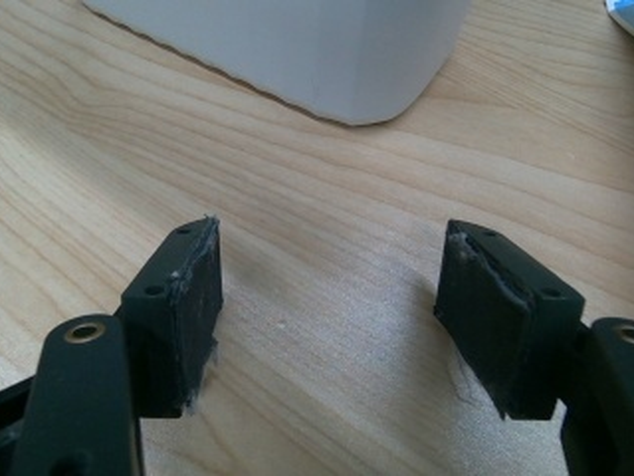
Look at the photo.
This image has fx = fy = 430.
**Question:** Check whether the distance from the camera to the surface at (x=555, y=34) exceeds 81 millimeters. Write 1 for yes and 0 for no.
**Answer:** 1

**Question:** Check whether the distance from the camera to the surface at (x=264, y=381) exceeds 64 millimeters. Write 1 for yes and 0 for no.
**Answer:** 1

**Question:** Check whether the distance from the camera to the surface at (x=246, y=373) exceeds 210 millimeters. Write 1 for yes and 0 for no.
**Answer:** 0

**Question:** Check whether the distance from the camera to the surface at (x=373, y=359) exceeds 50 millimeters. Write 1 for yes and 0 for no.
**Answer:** 1

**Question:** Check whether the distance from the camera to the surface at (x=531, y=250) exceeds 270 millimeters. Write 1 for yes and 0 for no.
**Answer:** 0

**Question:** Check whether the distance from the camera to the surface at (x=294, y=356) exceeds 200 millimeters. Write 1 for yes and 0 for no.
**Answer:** 0

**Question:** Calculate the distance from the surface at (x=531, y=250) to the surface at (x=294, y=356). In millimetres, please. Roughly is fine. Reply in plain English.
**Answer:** That's roughly 69 millimeters.

